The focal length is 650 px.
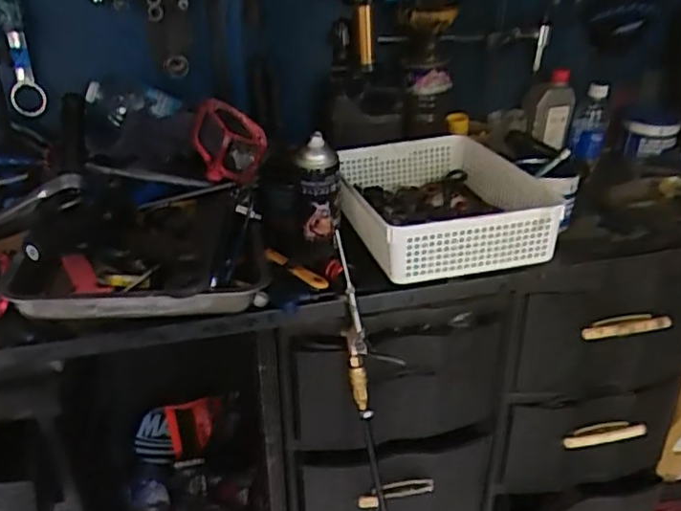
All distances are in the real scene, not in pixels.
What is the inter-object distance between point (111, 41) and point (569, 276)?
745mm

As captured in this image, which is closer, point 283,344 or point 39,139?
point 283,344

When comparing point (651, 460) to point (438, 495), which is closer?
point (438, 495)

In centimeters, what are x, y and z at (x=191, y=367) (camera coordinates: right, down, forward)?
(-30.0, 22.7, 128.6)

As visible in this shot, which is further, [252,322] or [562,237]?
[562,237]

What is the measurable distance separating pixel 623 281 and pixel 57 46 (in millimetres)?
895

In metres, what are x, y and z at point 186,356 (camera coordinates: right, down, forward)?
(-0.303, 0.199, 1.260)

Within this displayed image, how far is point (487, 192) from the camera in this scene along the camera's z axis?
102.9cm

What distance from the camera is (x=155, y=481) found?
1361 mm

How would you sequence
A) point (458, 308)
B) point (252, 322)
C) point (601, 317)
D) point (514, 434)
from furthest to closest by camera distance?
point (514, 434) → point (601, 317) → point (458, 308) → point (252, 322)

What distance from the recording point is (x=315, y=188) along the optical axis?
0.852 meters

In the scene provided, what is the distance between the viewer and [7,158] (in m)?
0.985

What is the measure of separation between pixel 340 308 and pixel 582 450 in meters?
0.533

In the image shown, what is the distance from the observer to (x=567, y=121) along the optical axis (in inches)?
46.70

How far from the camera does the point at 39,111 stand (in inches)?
37.95

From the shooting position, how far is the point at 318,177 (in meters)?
0.854

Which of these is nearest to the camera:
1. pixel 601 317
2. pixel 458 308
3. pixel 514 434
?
pixel 458 308

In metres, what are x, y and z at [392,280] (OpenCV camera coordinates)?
(0.066, 0.032, 0.822)

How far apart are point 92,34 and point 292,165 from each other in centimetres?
38.6

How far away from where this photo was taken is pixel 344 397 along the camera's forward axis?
879mm

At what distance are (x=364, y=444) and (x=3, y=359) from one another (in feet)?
1.599

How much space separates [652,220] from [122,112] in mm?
811

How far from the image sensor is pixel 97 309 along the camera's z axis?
0.677 metres
